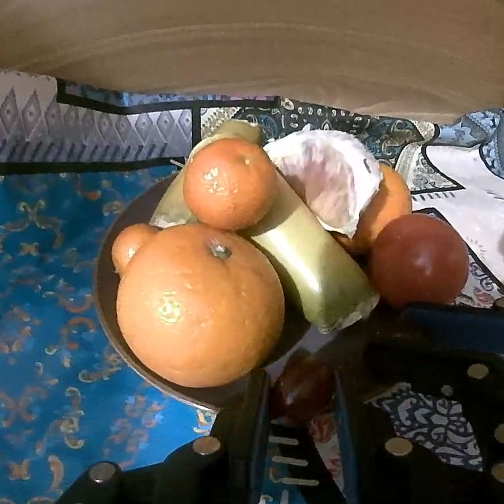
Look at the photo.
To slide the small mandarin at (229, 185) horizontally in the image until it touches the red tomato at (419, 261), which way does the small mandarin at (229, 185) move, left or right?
Right
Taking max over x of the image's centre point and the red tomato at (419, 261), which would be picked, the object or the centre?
The object
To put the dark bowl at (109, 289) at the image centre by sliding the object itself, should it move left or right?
Right
